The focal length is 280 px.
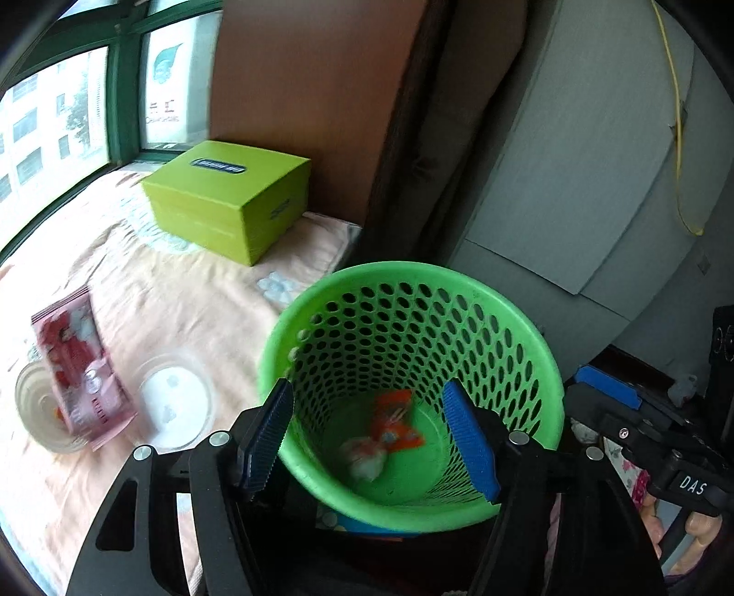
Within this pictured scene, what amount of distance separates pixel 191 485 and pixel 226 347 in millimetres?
211

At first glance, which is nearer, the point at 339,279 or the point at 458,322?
the point at 339,279

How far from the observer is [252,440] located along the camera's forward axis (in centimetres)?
7.4

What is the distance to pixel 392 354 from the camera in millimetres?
400

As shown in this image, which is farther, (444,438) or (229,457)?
(444,438)

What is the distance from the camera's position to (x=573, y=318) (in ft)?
2.24

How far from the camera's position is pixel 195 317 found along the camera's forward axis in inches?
10.10

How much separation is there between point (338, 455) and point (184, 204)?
0.38 metres

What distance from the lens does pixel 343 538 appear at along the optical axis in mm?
302

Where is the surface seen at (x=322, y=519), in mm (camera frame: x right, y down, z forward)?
(-61, 292, 316)

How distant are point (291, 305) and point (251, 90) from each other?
0.33m

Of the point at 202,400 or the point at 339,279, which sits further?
the point at 339,279

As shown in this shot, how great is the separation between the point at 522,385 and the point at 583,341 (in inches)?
28.32

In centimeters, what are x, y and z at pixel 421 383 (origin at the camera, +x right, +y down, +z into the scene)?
(8.7, 11.1, 42.6)

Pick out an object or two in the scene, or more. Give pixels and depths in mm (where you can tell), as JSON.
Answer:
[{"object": "crumpled paper wad", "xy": [364, 458], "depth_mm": 337}, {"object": "orange wrapper", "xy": [396, 419], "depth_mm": 405}, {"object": "green perforated basket", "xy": [527, 329], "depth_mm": 265}, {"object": "red snack packet", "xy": [75, 366]}]

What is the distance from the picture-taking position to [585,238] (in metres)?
0.50

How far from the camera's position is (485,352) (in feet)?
1.05

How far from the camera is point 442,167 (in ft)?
1.99
